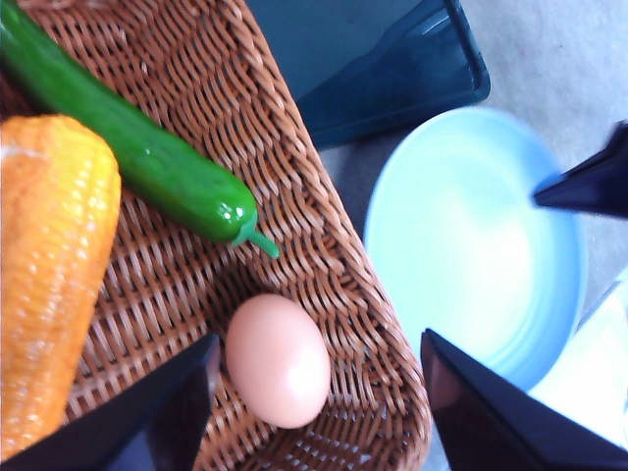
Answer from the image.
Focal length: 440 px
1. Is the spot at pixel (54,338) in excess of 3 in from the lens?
yes
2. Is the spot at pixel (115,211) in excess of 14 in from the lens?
no
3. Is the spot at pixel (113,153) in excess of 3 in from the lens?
yes
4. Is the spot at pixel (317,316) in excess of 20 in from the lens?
no
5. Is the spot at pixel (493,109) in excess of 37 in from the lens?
no
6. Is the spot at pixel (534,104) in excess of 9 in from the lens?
yes
